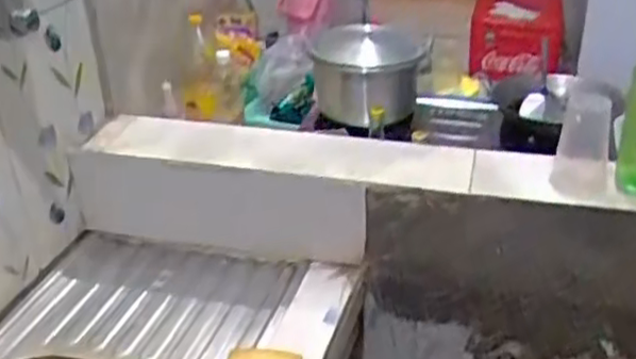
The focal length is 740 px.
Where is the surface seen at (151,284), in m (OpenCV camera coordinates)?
(-0.271, 0.172, 1.210)

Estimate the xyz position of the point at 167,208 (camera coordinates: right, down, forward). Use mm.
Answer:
(-256, 49, 1261)

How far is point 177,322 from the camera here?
45.41 inches

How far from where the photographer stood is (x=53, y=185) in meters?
1.23

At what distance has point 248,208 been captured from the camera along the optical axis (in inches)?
48.59

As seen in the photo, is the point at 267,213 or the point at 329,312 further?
the point at 267,213

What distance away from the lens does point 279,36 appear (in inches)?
97.66

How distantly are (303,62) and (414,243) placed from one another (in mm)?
1368

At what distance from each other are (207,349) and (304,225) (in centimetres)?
32.2

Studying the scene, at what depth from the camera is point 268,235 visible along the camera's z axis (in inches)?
50.75

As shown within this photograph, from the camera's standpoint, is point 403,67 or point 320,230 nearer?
point 320,230

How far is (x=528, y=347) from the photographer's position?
121.3cm

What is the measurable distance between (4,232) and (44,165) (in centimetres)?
14.1

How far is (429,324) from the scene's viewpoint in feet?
4.16

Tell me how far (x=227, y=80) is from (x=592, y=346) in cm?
121.7

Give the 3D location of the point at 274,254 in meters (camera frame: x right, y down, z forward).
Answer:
(-0.075, 0.130, 1.290)

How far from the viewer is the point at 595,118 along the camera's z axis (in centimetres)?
110.8

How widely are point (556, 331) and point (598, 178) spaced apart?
0.26 metres

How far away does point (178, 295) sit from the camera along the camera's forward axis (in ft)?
3.96

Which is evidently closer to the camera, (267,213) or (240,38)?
(267,213)

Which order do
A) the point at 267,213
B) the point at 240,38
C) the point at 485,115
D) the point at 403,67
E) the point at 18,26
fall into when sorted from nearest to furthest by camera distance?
the point at 18,26 → the point at 267,213 → the point at 403,67 → the point at 485,115 → the point at 240,38

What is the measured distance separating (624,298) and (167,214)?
759 millimetres

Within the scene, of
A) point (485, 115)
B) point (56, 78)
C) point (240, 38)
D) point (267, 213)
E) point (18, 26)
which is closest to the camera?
point (18, 26)
